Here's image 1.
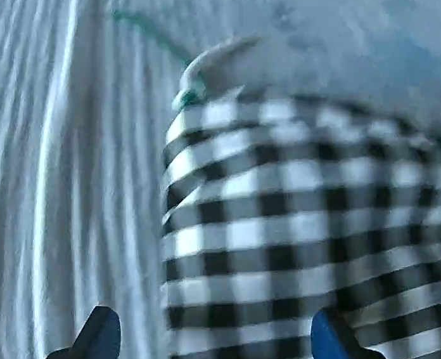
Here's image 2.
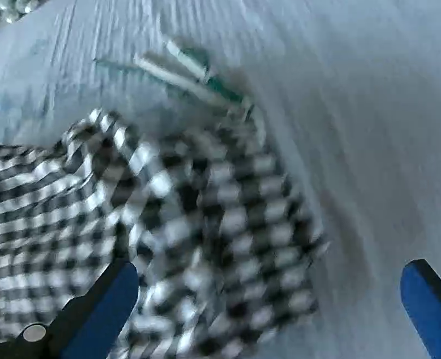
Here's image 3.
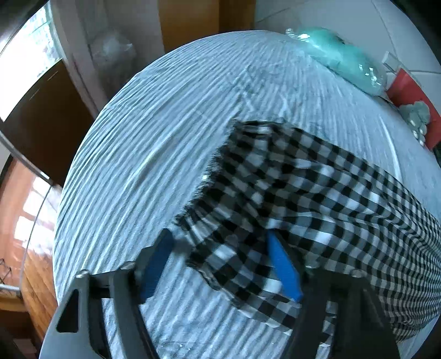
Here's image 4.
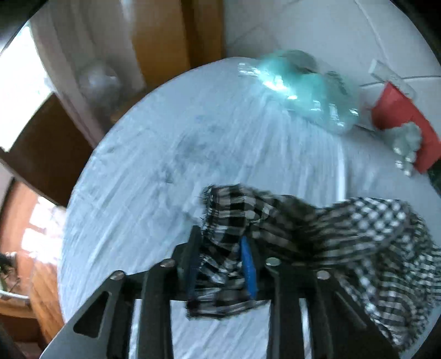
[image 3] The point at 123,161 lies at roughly seventeen centimetres from the camera.
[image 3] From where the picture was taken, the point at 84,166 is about seventeen centimetres away.
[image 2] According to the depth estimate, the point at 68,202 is twenty-four centimetres from the camera.
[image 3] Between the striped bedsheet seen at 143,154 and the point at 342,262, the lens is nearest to the point at 342,262.
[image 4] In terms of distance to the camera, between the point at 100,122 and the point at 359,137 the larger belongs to the point at 100,122.
